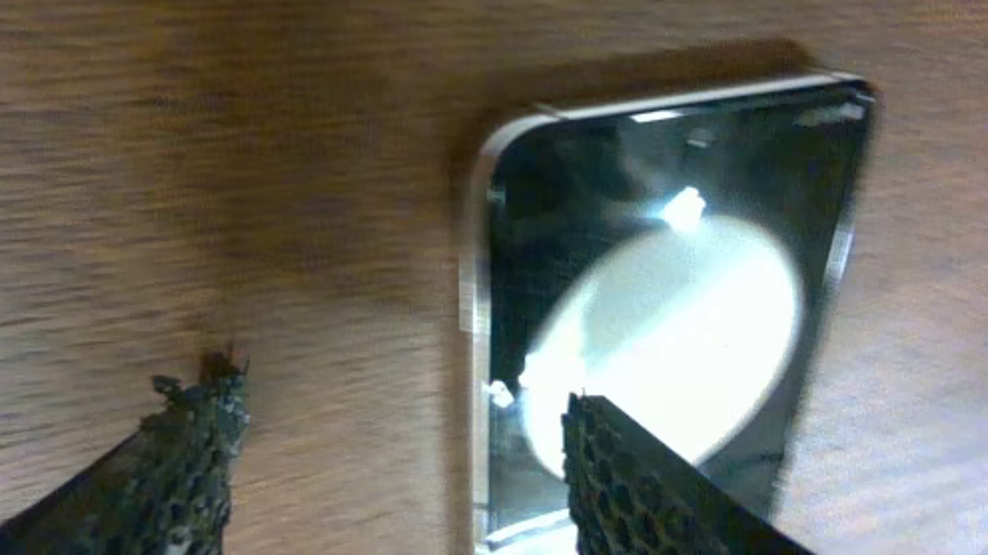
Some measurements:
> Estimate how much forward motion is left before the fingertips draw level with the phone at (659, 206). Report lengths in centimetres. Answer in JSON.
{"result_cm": 1.7}
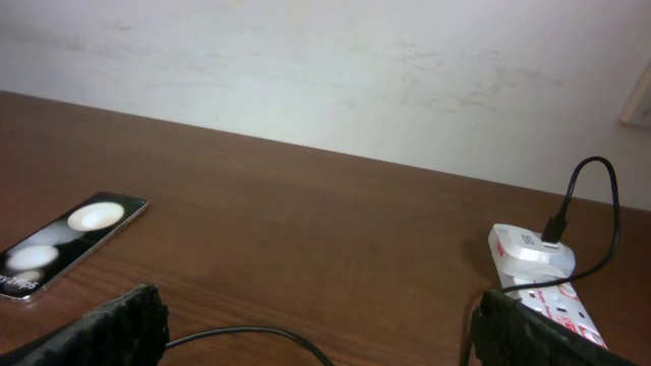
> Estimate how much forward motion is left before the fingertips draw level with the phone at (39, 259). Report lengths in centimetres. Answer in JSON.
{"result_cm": 18.2}
